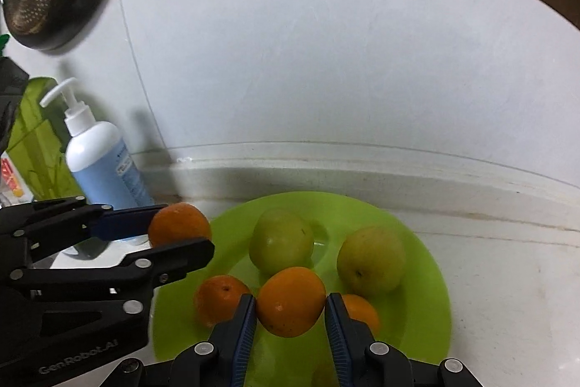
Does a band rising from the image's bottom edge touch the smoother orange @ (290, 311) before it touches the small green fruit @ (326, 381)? no
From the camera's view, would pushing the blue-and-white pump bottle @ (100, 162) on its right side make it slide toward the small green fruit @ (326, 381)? no
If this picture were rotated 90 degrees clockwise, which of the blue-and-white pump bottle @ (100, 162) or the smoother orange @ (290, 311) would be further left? the smoother orange
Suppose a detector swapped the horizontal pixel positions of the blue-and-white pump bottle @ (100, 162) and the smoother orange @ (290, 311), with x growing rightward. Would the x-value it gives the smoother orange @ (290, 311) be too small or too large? too small
